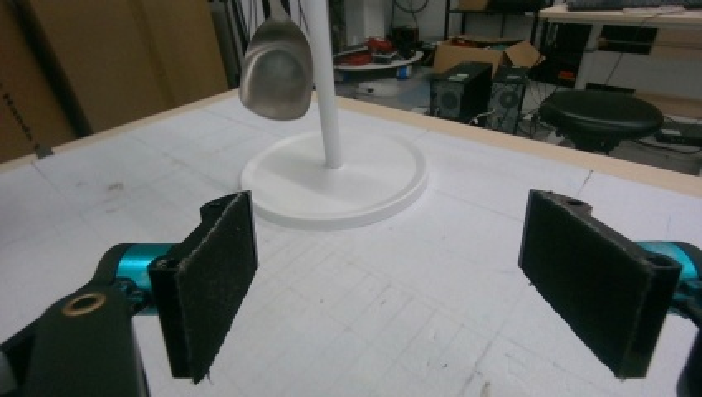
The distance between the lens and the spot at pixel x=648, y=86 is 158cm.
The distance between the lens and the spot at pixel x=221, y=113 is 61cm.
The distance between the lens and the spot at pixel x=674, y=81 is 152cm.
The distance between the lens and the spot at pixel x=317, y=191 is 36cm.
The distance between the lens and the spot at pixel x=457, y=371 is 21cm.
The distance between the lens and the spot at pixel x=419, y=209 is 35cm.
